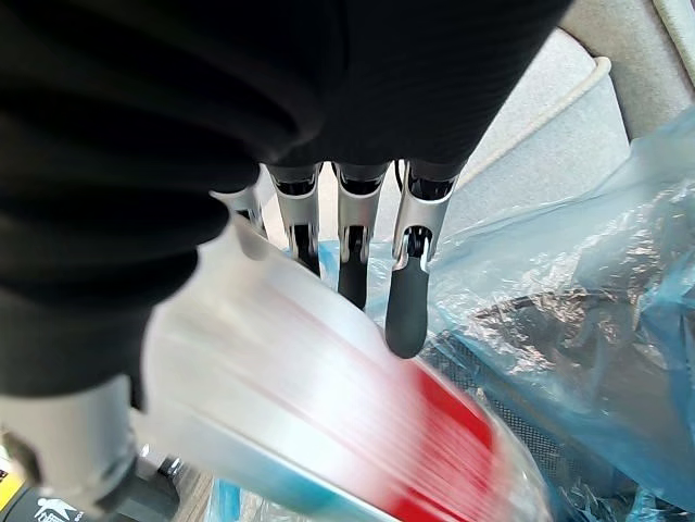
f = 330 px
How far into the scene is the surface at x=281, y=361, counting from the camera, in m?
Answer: 0.094
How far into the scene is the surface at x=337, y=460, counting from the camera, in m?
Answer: 0.087
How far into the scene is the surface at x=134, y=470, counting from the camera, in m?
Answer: 0.078
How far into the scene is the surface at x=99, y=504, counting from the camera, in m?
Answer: 0.074
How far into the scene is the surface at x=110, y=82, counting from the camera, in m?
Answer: 0.040
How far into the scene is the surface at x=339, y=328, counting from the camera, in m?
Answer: 0.110
